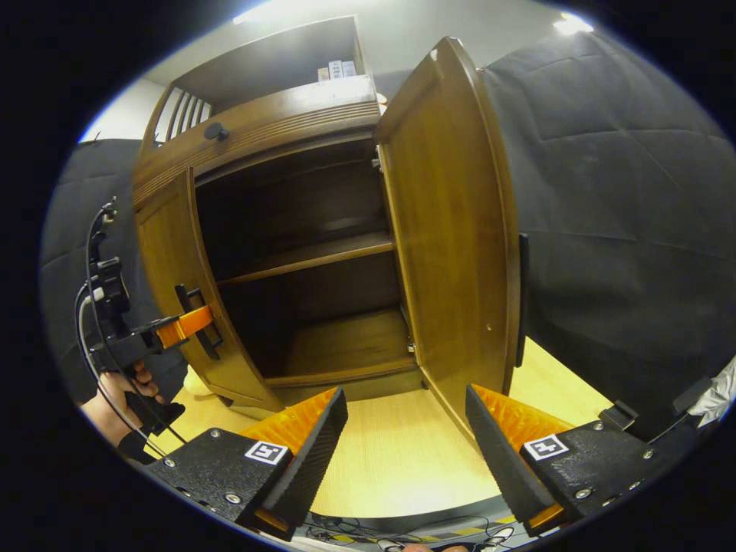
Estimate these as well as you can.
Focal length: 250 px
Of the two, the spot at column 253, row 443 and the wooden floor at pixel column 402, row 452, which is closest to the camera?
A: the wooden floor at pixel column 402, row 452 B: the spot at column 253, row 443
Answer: B
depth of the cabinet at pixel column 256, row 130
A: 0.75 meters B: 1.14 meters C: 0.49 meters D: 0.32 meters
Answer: D
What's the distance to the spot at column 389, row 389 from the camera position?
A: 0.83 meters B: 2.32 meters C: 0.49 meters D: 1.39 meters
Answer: C
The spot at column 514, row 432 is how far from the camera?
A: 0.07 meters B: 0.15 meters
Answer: A
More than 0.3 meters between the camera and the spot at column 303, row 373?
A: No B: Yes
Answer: B
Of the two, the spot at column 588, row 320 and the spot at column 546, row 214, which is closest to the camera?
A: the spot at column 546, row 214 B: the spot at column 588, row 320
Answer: B
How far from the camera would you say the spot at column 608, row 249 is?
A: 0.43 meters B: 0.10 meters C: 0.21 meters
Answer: A
